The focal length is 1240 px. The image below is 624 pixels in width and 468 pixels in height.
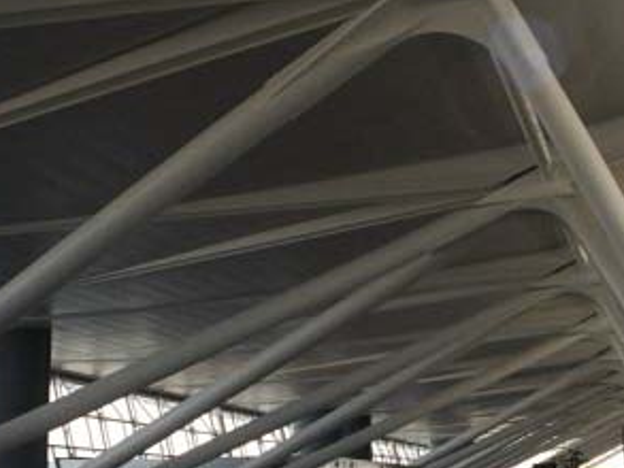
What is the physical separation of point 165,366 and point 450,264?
10.8 m

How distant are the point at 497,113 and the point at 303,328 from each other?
5.43 meters

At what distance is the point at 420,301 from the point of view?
2808cm

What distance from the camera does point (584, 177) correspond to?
1395 cm

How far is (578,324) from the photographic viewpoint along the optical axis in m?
37.8

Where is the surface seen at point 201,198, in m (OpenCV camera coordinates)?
(-1.76, -0.56, 19.83)

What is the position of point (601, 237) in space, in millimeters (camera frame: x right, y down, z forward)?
(4796, 52, 20427)

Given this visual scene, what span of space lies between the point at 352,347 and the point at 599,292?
508 inches

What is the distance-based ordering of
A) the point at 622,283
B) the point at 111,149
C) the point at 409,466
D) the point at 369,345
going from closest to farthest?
the point at 111,149 < the point at 622,283 < the point at 369,345 < the point at 409,466

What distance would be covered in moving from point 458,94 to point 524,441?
54.1 meters

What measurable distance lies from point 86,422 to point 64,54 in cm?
3566

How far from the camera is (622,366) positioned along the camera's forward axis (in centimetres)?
4517

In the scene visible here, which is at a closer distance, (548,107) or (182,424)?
(548,107)

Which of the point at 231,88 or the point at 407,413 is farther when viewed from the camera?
the point at 407,413

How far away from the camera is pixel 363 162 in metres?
18.9

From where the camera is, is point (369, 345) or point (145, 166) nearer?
point (145, 166)

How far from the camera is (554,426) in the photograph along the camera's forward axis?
218 feet

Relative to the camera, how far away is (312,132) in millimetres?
17447

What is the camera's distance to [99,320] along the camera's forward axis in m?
31.5

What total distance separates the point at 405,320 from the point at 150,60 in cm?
2241

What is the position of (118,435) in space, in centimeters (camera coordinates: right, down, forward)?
(-757, 788, 4870)

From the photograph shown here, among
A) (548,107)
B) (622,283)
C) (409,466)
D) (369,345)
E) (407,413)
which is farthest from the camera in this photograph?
(409,466)

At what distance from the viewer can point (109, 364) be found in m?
40.7
